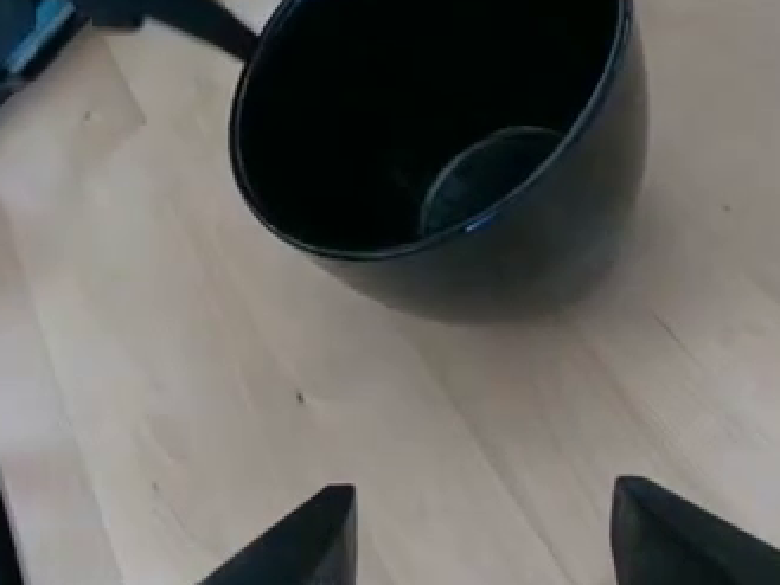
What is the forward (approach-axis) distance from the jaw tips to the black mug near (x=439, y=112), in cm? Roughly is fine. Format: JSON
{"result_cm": 17}
